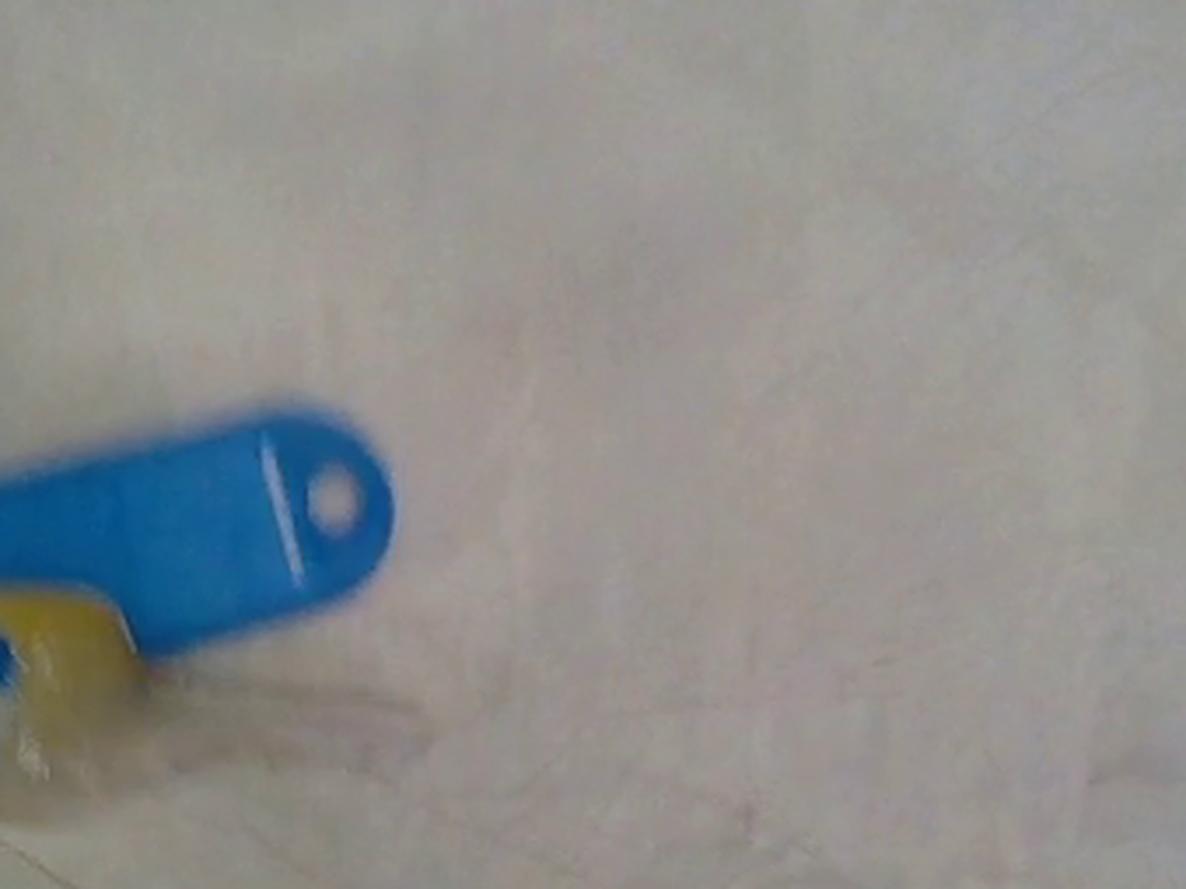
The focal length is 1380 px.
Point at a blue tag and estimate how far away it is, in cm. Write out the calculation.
Pixel: (225, 530)
Edges: (128, 446), (178, 654)
Size in the image = sqrt((178 - 128)**2 + (654 - 446)**2) = 214 px
Physical size ~ 2.2 cm
Depth = focal length * physical size / size in the image = 1380 * 2.2 / 214 = 14.2 cm
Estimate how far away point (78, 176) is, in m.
0.137
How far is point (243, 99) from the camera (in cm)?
14.1
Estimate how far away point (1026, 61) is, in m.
0.175
